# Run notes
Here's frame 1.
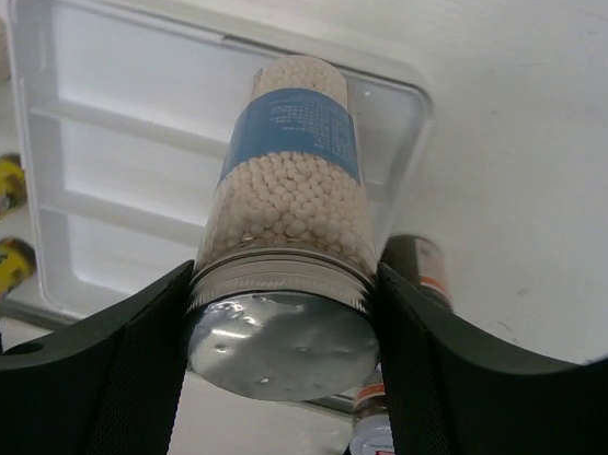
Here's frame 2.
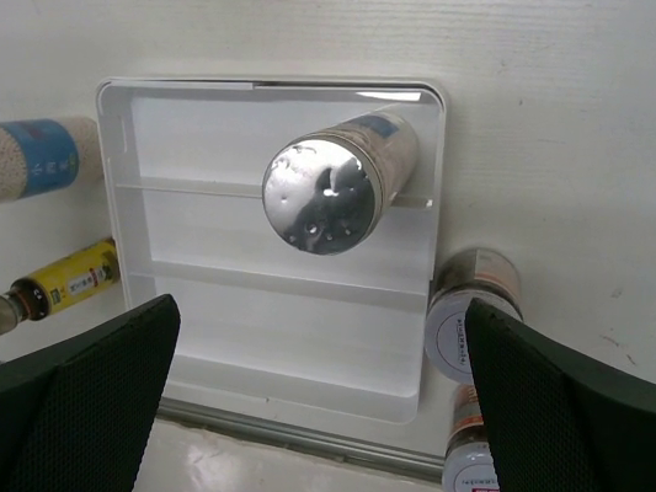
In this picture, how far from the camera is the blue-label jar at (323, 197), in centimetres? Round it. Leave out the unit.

23

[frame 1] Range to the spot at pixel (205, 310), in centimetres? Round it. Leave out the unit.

11

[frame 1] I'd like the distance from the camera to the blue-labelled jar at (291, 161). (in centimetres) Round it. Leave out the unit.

14

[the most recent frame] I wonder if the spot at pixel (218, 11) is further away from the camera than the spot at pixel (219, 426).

No

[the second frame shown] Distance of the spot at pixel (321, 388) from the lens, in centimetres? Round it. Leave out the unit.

44

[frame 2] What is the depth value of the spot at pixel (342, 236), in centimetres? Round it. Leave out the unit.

23

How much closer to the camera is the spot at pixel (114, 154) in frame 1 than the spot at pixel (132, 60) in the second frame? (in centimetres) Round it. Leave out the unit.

7

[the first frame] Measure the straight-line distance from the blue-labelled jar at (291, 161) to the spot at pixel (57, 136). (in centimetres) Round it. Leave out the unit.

28

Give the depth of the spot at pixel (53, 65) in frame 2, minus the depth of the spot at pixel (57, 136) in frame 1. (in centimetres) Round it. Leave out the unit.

10

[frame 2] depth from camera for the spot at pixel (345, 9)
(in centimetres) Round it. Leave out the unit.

34

